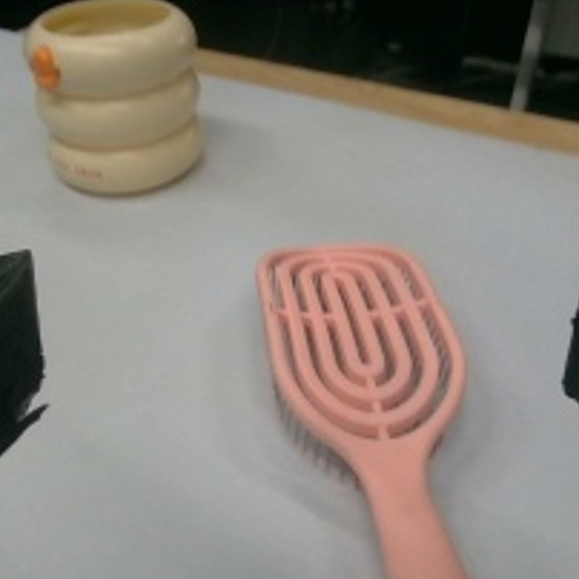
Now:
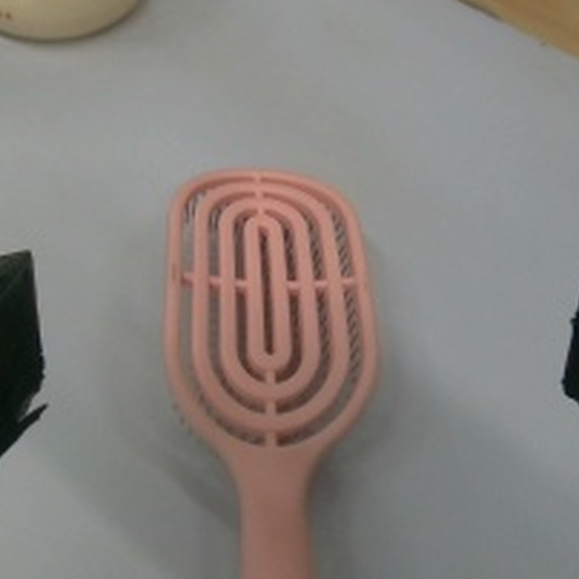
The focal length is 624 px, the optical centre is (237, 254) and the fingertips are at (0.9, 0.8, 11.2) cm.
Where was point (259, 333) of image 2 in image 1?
[353, 351]
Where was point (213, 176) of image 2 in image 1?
[287, 250]
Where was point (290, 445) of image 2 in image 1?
[402, 437]
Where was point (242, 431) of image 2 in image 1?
[355, 428]
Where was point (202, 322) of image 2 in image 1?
[301, 344]
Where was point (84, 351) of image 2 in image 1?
[193, 404]
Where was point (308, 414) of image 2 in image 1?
[411, 408]
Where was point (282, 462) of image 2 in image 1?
[397, 451]
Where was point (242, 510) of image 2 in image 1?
[370, 496]
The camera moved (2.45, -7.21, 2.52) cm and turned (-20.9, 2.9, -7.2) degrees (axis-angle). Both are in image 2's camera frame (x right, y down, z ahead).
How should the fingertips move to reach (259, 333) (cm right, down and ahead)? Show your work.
Match in image 1: (353, 351)
Lens distortion: small
Without the rotation = (353, 351) rotated by (20.9, -2.9, 7.2) degrees = (322, 133)
Disparity in y = 133 - 333 = -200 px
Pixels from centre = 133 - 254 = -121 px
Depth = (focal length · move down - pixels from centre · move ahead) / disparity = (624 · (-7.21) - (-121) · 2.52) / (-200) = (-4499.04 - (-304.92)) / (-200) = -4194.12 / (-200) = 21.0 cm
Right of the camera = (x - centre x) · depth / focal length = (259 - 237) · 21.0 / 624 = 0.7 cm
Down from the camera = (y - centre y) · depth / focal length = (333 - 254) · 21.0 / 624 = 2.7 cm
From the fingertips = (right, down, depth) - fingertips = (0.7, 2.7, 21.0) - (0.9, 0.8, 11.2) = (-0.2, 1.9, 9.8) cm
Between the fingers? no
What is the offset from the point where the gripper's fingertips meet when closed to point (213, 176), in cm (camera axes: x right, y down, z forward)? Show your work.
Match in image 1: (287, 250)
Lens distortion: small
Without the rotation = (287, 250) rotated by (20.9, -2.9, 7.2) degrees = (273, 17)
Disparity in y = 17 - 176 = -159 px
Pixels from centre = 17 - 254 = -237 px
Depth = (focal length · move down - pixels from centre · move ahead) / disparity = (624 · (-7.21) - (-237) · 2.52) / (-159) = (-4499.04 - (-597.24)) / (-159) = -3901.8 / (-159) = 24.5 cm
Right of the camera = (x - centre x) · depth / focal length = (213 - 237) · 24.5 / 624 = -0.9 cm
Down from the camera = (y - centre y) · depth / focal length = (176 - 254) · 24.5 / 624 = -3.1 cm
From the fingertips = (right, down, depth) - fingertips = (-0.9, -3.1, 24.5) - (0.9, 0.8, 11.2) = (-1.8, -3.9, 13.3) cm
Between the fingers? no
